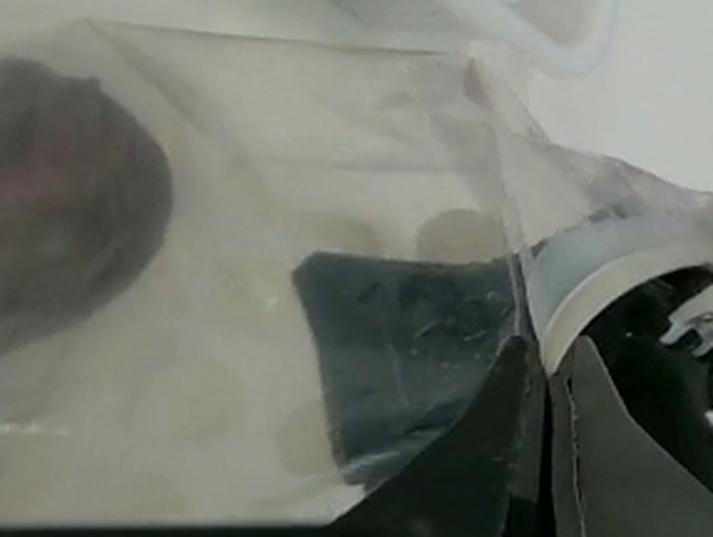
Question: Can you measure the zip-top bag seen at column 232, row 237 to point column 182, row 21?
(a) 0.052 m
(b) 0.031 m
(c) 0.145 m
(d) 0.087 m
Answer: d

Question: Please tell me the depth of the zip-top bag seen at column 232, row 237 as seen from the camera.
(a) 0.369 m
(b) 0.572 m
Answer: a

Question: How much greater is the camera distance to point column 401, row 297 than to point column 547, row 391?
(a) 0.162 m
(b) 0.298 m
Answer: a

